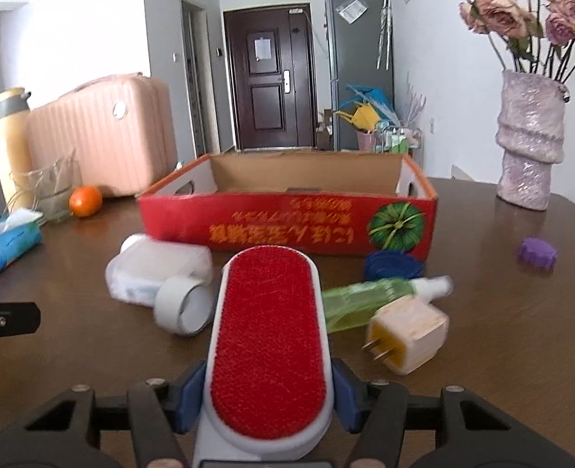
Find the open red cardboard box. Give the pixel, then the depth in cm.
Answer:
(290,226), 35.6 cm

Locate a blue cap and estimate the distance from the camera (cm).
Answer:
[392,266], 30.5 cm

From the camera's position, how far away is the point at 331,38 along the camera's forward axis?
266.7cm

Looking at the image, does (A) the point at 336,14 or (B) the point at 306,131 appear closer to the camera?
(A) the point at 336,14

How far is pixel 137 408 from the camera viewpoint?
0.071 metres

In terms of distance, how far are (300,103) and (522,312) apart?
470.8cm

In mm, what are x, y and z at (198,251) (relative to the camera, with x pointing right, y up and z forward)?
(-81, -15, 307)

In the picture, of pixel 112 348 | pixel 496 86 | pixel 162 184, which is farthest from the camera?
pixel 496 86

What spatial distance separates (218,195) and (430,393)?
26.9cm

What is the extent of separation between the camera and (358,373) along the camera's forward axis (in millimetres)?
216

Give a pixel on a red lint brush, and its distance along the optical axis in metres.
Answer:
(269,344), 0.129 metres

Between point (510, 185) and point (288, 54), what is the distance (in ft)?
14.688

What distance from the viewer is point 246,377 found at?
0.115m

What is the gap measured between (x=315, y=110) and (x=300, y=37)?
1079 millimetres

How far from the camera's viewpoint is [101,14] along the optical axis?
2230mm

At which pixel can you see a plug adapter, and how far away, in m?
[406,335], 0.203 m

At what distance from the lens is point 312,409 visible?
4.11 inches

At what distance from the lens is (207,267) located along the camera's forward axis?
31.4cm

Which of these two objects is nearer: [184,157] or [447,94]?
[447,94]

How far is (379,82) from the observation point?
109.58 inches

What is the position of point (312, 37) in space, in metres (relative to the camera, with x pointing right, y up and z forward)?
(0.362, 2.701, 4.157)

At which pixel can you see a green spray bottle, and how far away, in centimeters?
(369, 300), 24.7 centimeters
